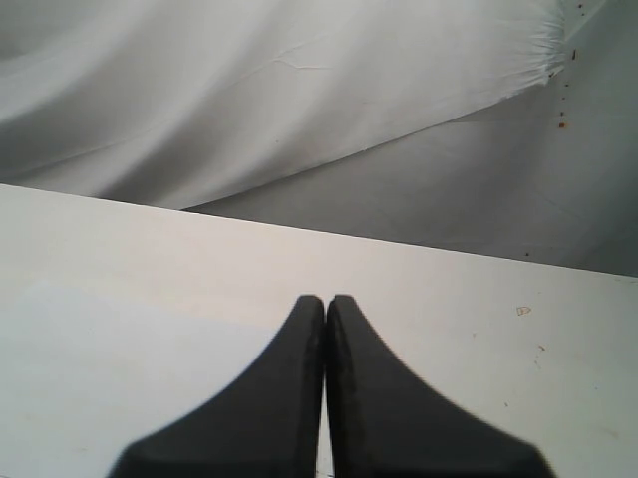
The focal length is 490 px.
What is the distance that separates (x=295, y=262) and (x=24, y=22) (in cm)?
91.8

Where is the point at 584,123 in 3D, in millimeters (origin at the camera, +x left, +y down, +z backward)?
(-445, -161, -829)

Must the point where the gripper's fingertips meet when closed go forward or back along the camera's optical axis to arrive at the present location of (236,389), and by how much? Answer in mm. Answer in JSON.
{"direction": "back", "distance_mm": 46}

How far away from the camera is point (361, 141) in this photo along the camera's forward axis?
0.96 meters

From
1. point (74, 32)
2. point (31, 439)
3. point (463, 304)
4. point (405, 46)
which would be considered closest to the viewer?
point (31, 439)

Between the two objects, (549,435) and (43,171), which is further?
(43,171)

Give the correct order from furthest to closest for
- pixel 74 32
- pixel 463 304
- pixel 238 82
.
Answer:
pixel 74 32 → pixel 238 82 → pixel 463 304

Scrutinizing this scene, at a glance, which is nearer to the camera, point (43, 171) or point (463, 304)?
point (463, 304)

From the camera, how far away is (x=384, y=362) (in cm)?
8.4

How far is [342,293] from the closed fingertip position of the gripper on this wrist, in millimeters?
477

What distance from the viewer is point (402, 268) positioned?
663 millimetres

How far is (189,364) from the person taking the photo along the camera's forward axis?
462 mm

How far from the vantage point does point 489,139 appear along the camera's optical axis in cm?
88.7

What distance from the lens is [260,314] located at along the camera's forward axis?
54.5 centimetres

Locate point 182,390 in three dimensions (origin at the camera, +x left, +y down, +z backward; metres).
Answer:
(0.117, 0.148, -0.429)

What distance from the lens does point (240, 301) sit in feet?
1.88

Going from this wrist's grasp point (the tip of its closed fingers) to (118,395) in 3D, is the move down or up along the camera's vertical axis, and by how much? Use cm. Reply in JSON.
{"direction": "down", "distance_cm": 11.6}

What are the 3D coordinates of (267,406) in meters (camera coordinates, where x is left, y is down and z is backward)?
(0.007, 0.026, -0.068)

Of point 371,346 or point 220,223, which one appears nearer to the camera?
point 371,346

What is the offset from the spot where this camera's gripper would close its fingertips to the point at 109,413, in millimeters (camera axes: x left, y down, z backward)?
(171, 124, -283)

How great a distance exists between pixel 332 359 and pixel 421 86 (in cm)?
84.8

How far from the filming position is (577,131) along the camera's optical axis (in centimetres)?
83.7

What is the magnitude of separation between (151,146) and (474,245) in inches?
28.60

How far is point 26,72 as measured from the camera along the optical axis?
3.776 ft

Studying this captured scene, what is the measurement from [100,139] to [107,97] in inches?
4.43

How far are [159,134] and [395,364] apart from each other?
1088 millimetres

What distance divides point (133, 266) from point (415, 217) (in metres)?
0.56
